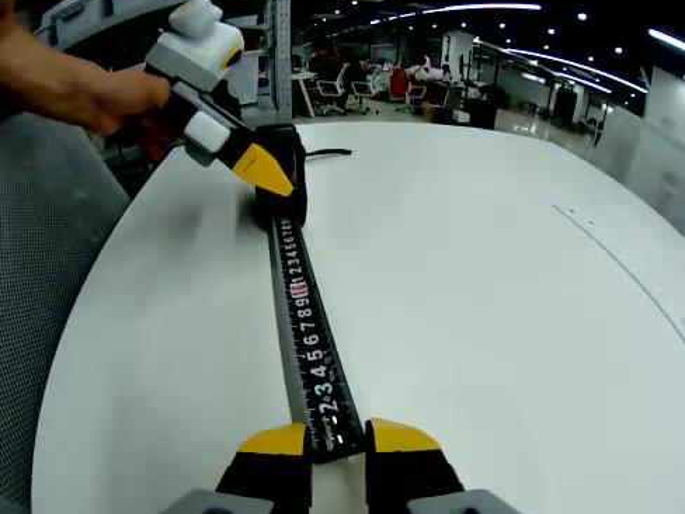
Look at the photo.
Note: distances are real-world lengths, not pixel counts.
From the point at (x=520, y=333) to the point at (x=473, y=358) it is 46 mm.
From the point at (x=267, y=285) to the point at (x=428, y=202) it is 204 mm.
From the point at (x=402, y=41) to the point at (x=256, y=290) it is 6260 mm.
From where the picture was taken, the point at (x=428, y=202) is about 319 mm away.
